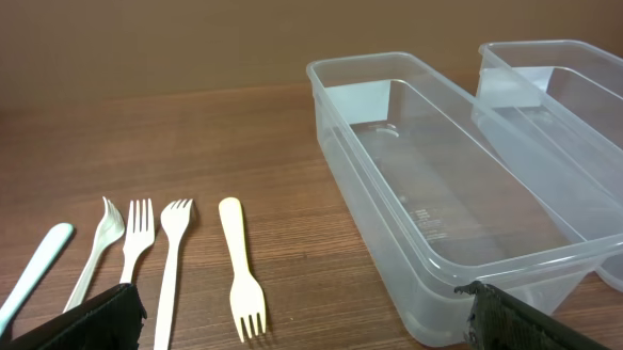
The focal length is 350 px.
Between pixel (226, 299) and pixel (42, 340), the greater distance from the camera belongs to pixel (226, 299).
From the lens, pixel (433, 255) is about 18 cm away.
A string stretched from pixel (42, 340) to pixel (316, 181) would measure 33 cm.
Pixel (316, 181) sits 39 cm from the camera.
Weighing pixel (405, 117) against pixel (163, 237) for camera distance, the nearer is pixel (163, 237).
